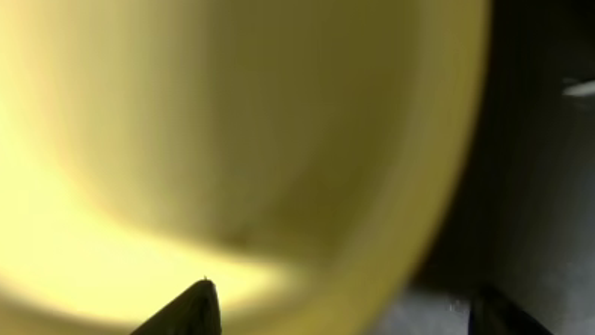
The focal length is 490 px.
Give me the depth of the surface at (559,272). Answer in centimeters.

9 centimeters.

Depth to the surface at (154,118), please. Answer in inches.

5 inches.

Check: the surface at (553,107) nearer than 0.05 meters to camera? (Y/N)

N.

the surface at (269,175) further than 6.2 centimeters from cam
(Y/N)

Y.

